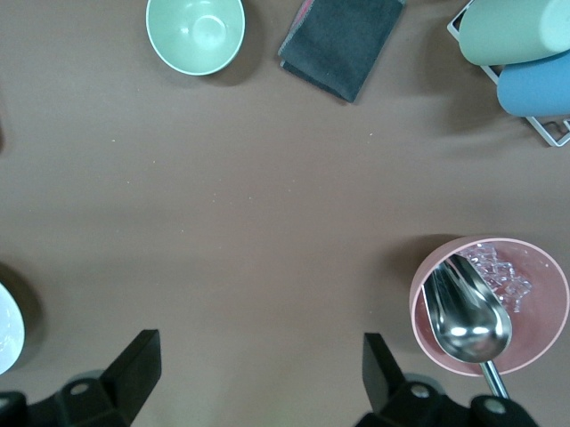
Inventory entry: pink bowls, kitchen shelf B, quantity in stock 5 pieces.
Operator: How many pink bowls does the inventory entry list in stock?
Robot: The entry lists 5 pieces in stock.
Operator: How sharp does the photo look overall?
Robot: Fairly clear, slightly soft
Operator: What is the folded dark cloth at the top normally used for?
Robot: A cloth like this is normally used for wiping or drying things.
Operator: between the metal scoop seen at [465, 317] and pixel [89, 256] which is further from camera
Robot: pixel [89, 256]
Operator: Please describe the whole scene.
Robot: A plain greyish-brown surface is seen from above, with a light green bowl and a folded dark cloth near the top and green and blue cups on a white rack at the top right. A pink bowl at the lower right holds a shiny metal spoon and some clear, glinting material. Part of a pale bowl shows at the left edge, and two black gripper fingers reach in from the bottom.
